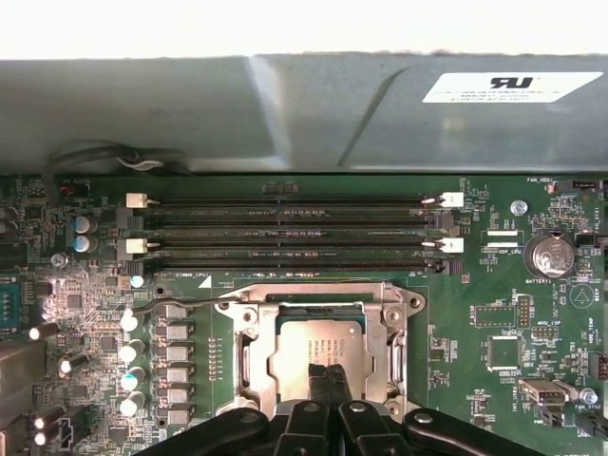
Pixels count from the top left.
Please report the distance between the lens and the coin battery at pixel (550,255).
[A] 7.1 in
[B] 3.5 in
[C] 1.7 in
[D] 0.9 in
[A] 7.1 in

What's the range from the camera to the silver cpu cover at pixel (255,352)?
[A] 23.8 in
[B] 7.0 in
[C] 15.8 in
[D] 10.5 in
[B] 7.0 in

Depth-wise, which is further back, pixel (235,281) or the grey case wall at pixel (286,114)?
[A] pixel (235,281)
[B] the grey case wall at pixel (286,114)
[A] pixel (235,281)

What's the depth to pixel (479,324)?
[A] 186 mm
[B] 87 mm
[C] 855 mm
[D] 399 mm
[A] 186 mm

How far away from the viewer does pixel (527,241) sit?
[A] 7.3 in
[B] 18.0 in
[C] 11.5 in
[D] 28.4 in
[A] 7.3 in

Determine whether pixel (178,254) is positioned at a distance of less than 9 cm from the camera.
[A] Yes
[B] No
[B] No

